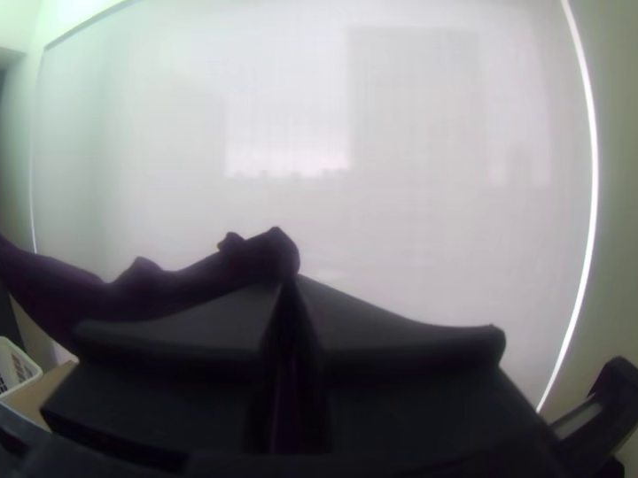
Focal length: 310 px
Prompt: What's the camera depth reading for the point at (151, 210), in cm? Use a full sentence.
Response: The range from the camera to the point at (151, 210) is 71.1 centimetres.

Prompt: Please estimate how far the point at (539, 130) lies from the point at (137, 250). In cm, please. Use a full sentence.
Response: From the point at (539, 130) to the point at (137, 250) it is 106.8 centimetres.

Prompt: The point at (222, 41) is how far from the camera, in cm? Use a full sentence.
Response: The camera is separated from the point at (222, 41) by 60.3 centimetres.

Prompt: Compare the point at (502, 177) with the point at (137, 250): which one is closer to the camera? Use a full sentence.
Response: Comparing how far the point at (502, 177) and the point at (137, 250) are from the camera, the nearer is the point at (502, 177).

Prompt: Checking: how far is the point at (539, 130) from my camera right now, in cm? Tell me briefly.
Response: The point at (539, 130) sits 52.6 centimetres from the camera.

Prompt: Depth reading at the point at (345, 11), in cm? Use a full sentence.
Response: Relative to the camera, the point at (345, 11) sits at a depth of 54.9 centimetres.

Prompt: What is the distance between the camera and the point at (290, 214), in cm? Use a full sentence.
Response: From where the picture was taken, the point at (290, 214) is about 65.3 centimetres away.

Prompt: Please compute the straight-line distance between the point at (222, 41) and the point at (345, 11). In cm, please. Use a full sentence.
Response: The distance from the point at (222, 41) to the point at (345, 11) is 30.8 centimetres.

